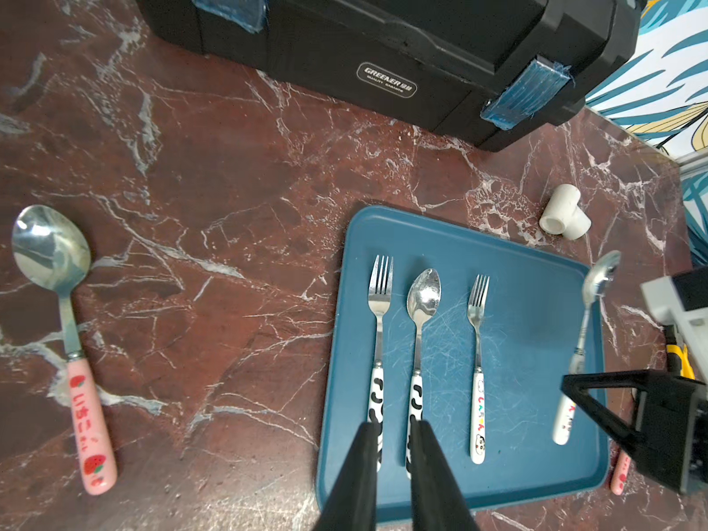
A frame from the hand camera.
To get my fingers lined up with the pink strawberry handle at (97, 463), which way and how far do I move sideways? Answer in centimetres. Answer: left by 18.9
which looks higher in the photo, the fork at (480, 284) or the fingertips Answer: the fork at (480, 284)
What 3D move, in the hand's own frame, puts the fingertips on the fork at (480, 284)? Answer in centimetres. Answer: right by 10.0, down by 8.5, forward by 23.2
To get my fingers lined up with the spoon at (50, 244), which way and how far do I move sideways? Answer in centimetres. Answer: left by 22.2
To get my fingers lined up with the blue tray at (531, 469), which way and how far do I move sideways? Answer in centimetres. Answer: right by 15.7
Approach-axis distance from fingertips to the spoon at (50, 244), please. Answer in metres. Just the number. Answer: 0.115
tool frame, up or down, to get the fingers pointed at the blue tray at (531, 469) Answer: down
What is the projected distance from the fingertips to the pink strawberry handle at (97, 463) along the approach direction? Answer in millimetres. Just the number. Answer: 53
